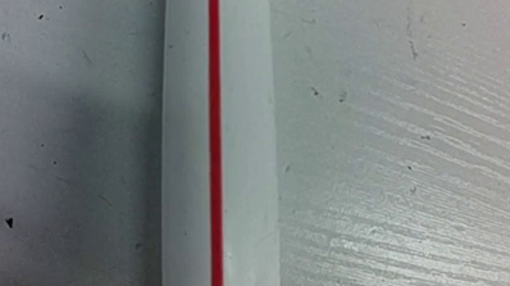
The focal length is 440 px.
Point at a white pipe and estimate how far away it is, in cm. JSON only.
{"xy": [195, 187], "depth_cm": 9.7}
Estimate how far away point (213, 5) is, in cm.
11.2
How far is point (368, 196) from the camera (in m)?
0.105
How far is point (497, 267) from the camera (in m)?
0.098
